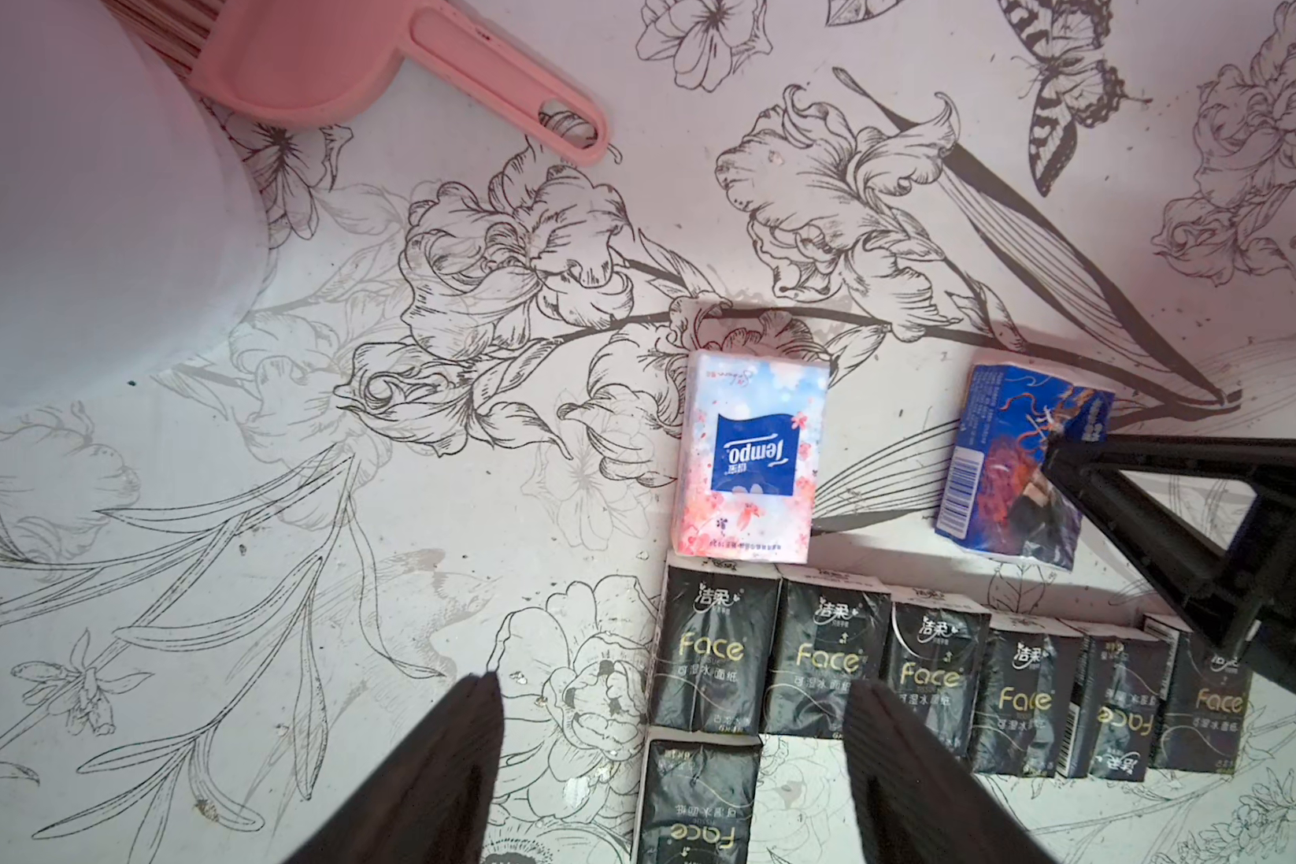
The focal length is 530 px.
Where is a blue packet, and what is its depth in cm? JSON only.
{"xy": [1003, 511], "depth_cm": 22.3}
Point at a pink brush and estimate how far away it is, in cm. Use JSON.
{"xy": [294, 26], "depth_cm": 18.9}
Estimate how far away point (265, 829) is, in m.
0.216
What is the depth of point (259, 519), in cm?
20.7
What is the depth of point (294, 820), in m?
0.218
